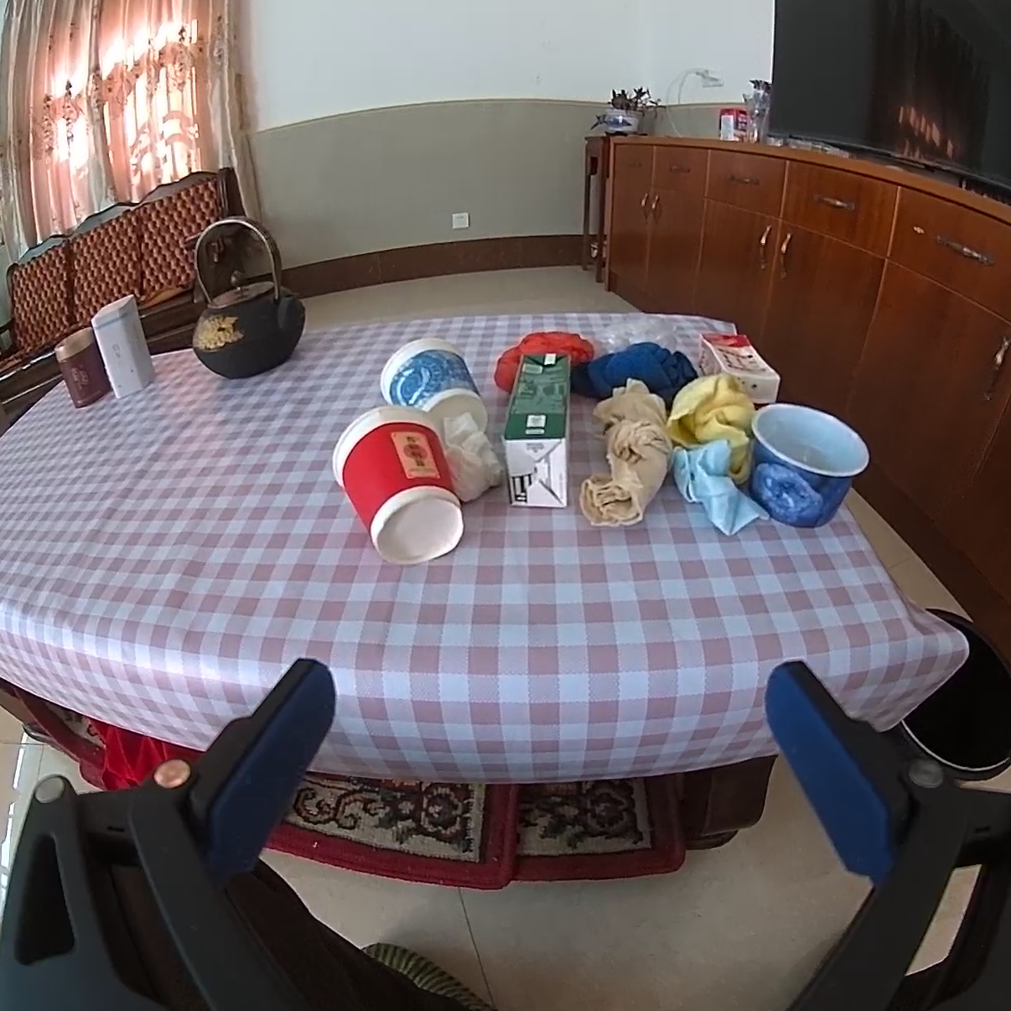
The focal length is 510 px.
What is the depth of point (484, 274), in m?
2.586
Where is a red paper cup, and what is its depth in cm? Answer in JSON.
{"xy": [390, 465], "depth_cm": 27.7}
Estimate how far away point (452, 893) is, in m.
0.498
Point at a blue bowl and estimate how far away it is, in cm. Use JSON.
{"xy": [800, 447], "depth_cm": 34.6}
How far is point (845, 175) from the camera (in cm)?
83.2
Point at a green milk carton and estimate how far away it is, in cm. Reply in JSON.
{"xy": [539, 405], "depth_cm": 32.7}
